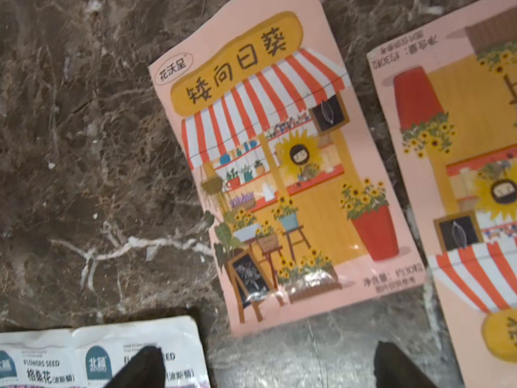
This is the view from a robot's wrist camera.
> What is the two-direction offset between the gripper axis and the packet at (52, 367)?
Go 17.7 centimeters to the left and 13.3 centimeters down.
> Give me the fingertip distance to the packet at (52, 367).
About 23.8 centimeters from the packet at (52, 367).
